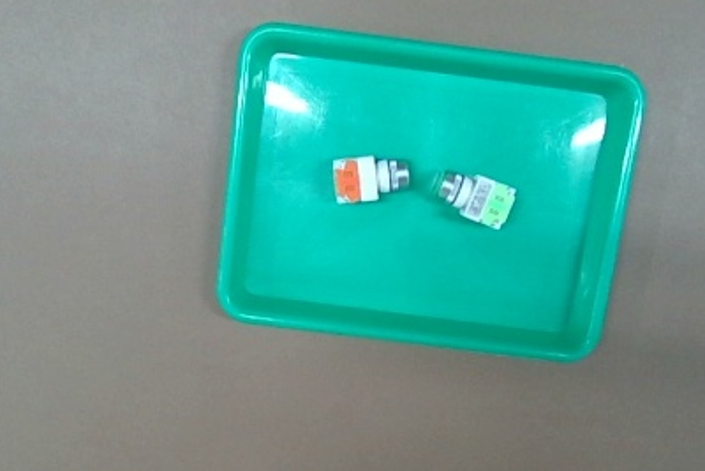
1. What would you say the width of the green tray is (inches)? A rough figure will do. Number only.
13
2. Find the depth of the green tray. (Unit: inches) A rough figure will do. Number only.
24
